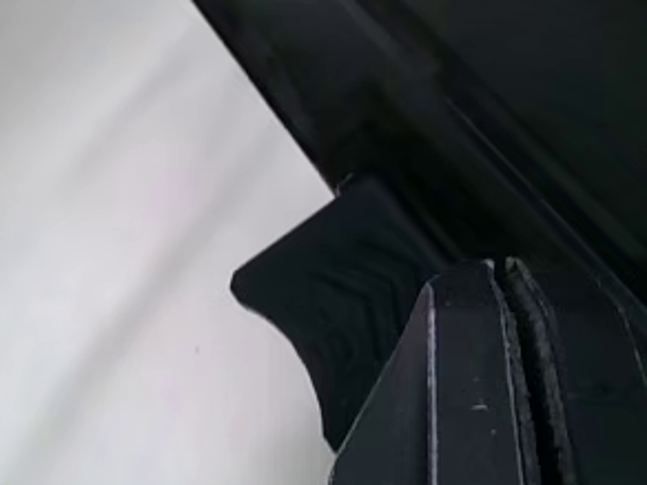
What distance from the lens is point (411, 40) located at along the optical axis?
4.95 inches

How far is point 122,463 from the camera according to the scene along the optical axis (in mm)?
151

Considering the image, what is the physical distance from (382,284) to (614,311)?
42 millimetres

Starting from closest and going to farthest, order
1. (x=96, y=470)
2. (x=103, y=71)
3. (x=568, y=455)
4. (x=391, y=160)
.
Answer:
1. (x=568, y=455)
2. (x=391, y=160)
3. (x=96, y=470)
4. (x=103, y=71)

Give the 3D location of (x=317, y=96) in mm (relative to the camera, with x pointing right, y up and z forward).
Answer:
(0, 22, 133)

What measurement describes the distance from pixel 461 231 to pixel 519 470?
50 mm

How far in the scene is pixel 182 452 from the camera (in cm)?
14.7

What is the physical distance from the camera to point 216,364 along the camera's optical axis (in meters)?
0.151

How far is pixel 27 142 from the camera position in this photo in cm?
19.8

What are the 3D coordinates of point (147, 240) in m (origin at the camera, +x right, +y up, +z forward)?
(-0.033, 0.001, 0.171)

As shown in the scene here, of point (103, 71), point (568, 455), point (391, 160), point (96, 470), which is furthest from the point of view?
point (103, 71)

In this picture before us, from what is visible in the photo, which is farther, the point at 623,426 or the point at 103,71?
the point at 103,71

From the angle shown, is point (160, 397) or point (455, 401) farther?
point (160, 397)

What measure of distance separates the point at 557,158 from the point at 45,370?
105 millimetres

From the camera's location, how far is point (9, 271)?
0.602ft

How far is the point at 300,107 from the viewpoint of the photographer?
5.42 inches

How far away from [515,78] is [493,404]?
0.071 meters

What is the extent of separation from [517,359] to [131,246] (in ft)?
0.372

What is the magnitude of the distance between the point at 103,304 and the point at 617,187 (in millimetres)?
101

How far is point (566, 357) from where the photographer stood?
70 millimetres

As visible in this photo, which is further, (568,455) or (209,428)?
(209,428)

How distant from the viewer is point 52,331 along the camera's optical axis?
0.172m

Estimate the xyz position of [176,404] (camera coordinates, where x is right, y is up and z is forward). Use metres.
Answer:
(-0.025, -0.028, 0.151)
